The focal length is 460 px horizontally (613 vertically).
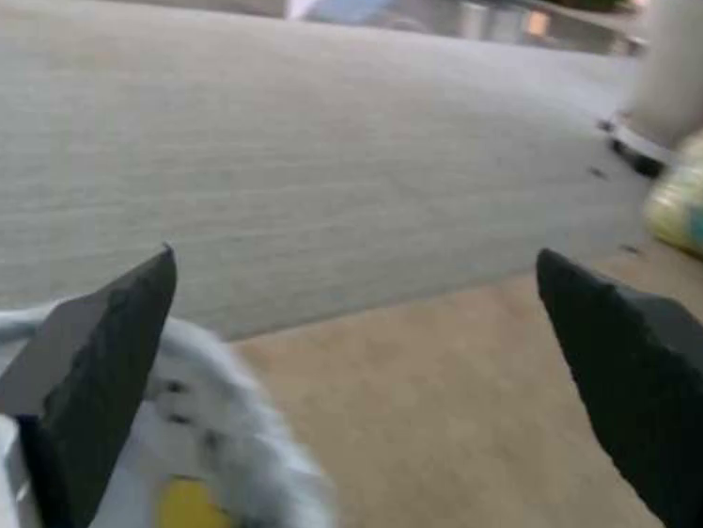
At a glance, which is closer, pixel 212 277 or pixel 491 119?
pixel 212 277

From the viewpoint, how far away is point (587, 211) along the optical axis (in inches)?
55.67

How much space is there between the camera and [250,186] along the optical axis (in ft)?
3.69

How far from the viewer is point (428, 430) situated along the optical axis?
65.6 cm

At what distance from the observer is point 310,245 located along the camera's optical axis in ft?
3.23

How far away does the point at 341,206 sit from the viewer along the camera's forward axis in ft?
3.75

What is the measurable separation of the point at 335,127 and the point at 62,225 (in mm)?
918

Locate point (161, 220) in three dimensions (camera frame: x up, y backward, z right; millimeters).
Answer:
(70, -931, -409)

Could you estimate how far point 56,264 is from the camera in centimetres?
76.2

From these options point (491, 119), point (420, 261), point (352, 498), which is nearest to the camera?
point (352, 498)

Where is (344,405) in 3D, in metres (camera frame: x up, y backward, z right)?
(-0.155, -0.662, -0.013)

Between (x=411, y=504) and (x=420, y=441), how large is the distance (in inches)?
3.41

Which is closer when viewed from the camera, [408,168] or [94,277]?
[94,277]

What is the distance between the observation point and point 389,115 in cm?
176.2

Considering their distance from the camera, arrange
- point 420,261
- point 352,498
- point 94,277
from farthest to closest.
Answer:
point 420,261, point 94,277, point 352,498

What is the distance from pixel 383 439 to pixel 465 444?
0.391 feet

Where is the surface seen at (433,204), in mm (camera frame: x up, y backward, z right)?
(123, -1252, 220)

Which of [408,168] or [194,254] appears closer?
[194,254]

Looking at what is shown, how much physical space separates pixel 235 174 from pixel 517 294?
714 mm

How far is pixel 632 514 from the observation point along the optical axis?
0.61 meters

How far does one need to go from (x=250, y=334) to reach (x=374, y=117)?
1.12 m

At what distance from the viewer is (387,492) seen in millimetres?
572

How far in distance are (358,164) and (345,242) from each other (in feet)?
1.29
